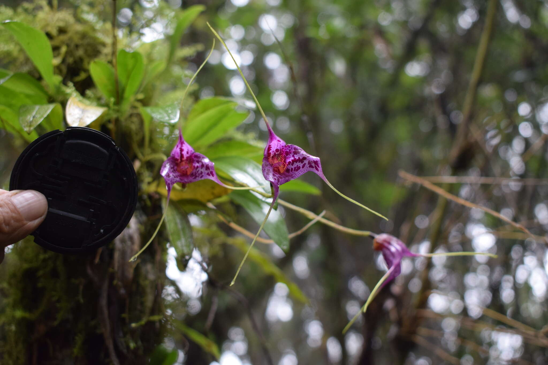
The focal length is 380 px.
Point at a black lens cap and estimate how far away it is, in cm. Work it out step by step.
Position in the image: (78, 188)
Opposite edges: (53, 131), (102, 245)
Span in the image = √((102 − 53)² + (245 − 131)²) = 124 px
True span ≈ 5.8 cm
Depth = focal length × true span ÷ span in the image = 380 × 5.8 ÷ 124 = 17.8 cm
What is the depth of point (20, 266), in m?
0.240
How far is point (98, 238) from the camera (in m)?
0.177
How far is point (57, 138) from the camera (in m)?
0.175
